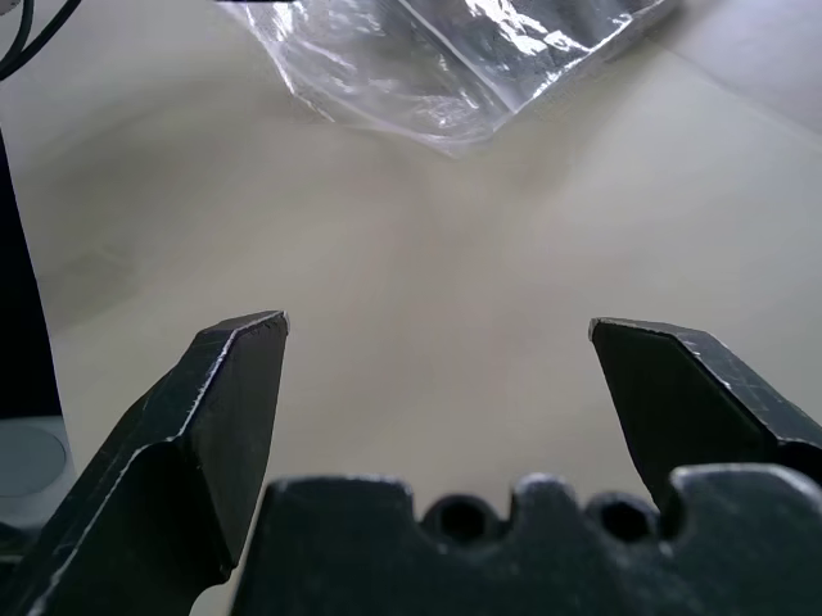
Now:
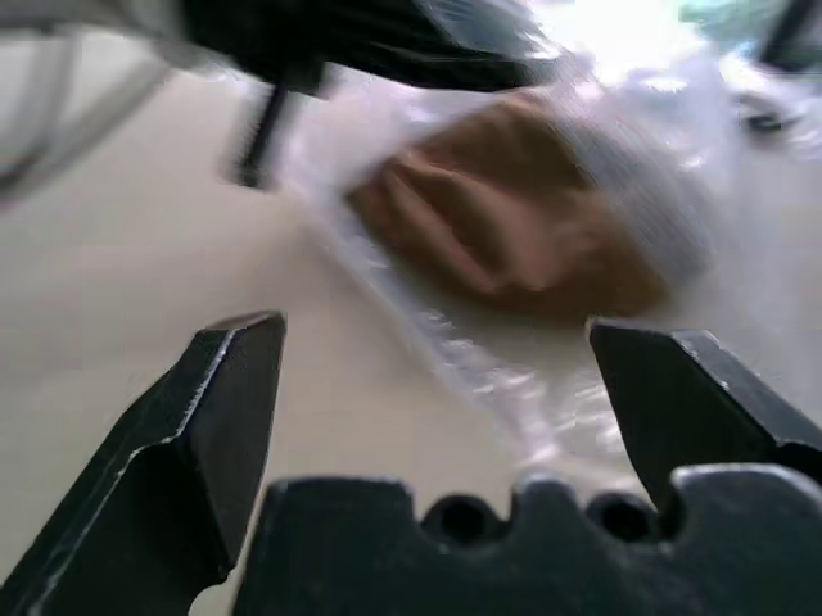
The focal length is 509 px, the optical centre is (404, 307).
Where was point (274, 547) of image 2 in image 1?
on the gripper
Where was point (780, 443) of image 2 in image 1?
on the gripper
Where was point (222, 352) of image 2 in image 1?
on the gripper
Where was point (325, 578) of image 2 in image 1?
on the gripper
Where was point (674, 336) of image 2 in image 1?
on the gripper
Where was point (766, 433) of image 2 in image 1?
on the gripper
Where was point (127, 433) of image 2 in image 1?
on the gripper
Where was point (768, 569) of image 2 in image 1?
on the gripper
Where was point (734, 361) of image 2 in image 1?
on the gripper
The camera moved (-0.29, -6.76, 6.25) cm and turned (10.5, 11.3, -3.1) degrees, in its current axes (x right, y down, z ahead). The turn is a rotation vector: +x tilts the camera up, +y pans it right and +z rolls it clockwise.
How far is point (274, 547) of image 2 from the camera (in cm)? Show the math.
Match in image 1: it moves with the camera, so can't triangulate
Depth by eye ≈ 4.6 cm
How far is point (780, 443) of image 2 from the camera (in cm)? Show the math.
Match in image 1: it moves with the camera, so can't triangulate
Depth by eye ≈ 5.9 cm
